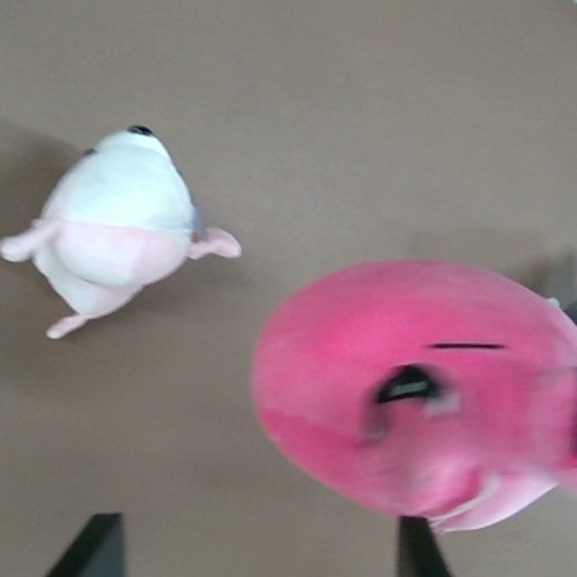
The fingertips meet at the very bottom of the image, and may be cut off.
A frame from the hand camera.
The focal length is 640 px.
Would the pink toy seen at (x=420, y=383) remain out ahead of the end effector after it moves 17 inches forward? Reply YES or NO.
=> NO
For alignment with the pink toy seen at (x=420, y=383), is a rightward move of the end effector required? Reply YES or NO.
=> YES
